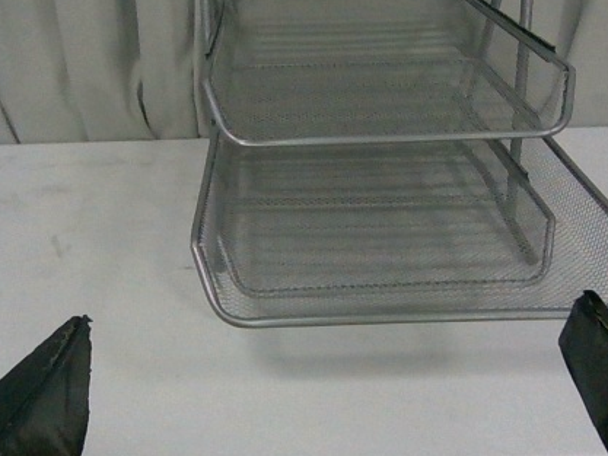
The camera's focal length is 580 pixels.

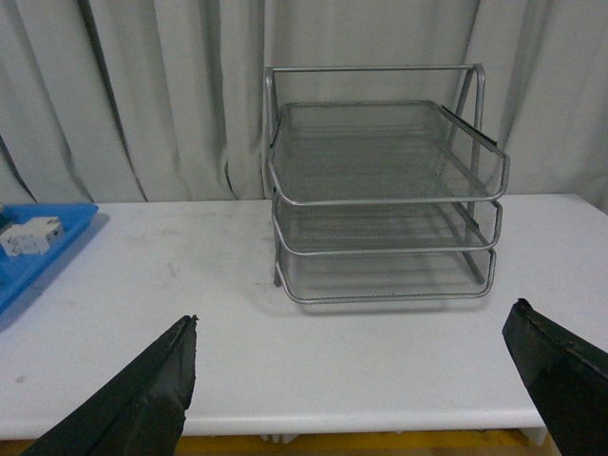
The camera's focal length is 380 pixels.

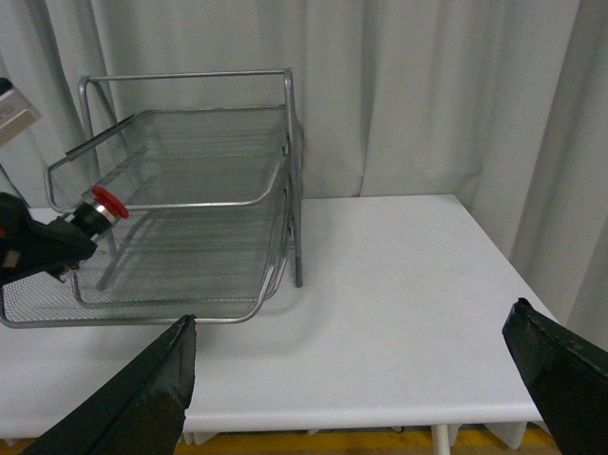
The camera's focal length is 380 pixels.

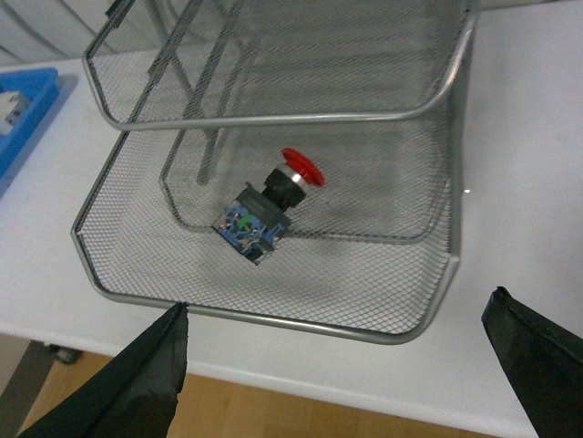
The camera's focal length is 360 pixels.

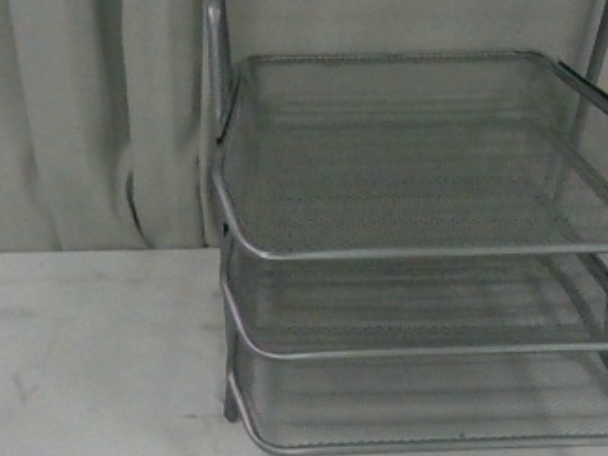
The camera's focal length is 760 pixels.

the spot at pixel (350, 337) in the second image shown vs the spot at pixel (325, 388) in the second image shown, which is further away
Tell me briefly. The spot at pixel (350, 337) in the second image shown.
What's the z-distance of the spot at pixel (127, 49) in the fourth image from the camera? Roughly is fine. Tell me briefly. 30 cm, roughly.
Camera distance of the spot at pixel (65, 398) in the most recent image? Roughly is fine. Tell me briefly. Approximately 55 cm.
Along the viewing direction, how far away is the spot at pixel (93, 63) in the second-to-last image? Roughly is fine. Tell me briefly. 27 cm.
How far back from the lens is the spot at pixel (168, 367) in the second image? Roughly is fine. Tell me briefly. It's roughly 8 cm from the lens.
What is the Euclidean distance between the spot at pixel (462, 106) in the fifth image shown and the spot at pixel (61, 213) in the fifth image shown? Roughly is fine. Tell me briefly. 39 cm
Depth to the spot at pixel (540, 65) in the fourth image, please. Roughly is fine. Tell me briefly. Maybe 40 cm.
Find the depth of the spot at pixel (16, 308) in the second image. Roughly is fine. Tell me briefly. About 51 cm.
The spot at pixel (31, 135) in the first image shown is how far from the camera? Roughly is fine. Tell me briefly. 71 cm from the camera.
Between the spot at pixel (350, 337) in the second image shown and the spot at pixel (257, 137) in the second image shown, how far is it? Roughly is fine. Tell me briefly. approx 39 cm
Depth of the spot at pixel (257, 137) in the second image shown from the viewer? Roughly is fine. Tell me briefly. Estimated at 66 cm.
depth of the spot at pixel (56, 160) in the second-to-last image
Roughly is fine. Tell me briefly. 54 cm or so.
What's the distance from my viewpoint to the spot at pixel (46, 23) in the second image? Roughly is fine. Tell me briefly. Depth: 56 cm.
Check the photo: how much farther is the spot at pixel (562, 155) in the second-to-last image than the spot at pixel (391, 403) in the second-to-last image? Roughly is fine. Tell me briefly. Depth difference is 7 cm.
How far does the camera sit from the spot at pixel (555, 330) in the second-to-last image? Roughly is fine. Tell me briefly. Somewhere near 8 cm.
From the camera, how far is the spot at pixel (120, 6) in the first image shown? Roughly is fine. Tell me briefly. I'd say 62 cm.
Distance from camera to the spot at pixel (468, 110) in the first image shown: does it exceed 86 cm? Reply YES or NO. NO
